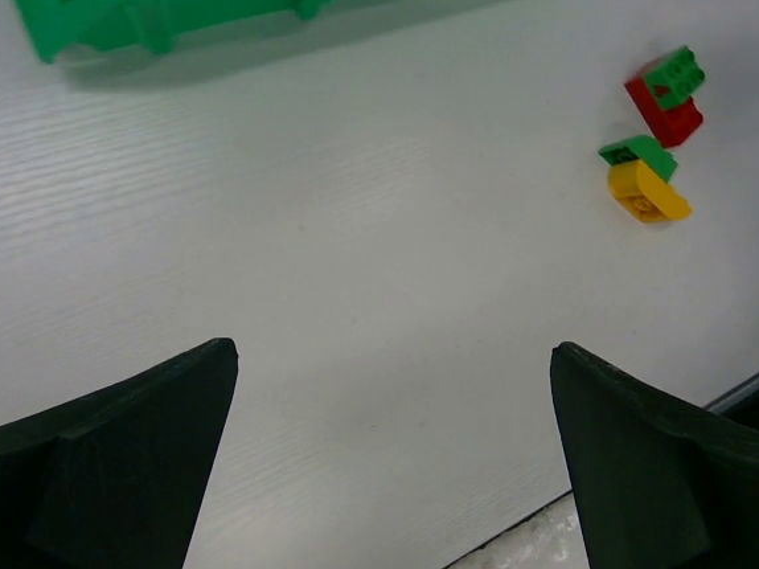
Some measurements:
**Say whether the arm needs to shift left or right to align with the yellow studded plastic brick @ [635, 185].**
The answer is right.

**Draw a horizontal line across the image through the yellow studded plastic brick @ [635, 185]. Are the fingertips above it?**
Nope.

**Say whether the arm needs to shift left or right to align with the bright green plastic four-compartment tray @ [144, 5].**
The answer is left.

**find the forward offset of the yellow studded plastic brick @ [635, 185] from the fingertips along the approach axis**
0.219 m forward.

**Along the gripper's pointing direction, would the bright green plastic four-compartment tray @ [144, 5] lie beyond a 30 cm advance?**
Nope

